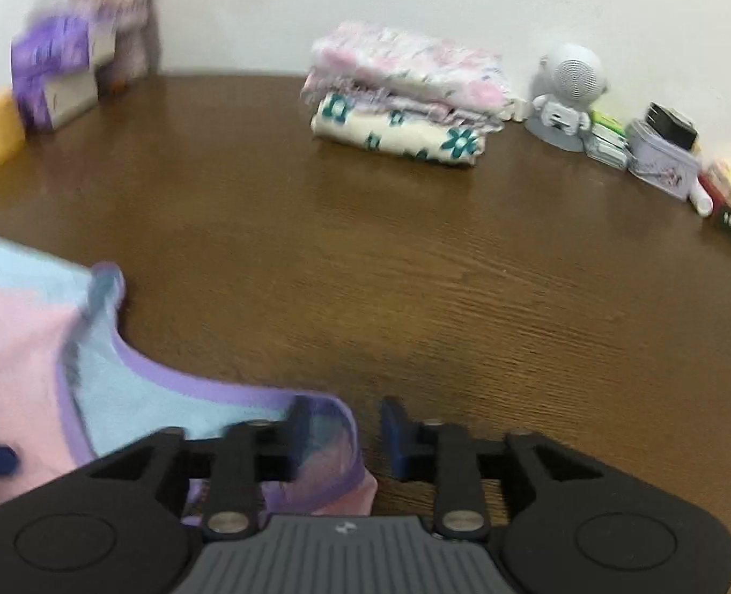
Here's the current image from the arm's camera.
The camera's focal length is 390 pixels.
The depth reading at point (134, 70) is 49.7 cm.
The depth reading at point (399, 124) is 32.6 cm.
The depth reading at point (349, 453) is 16.0 cm.
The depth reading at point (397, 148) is 33.7 cm.
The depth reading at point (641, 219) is 34.1 cm.
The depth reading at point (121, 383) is 16.9 cm.
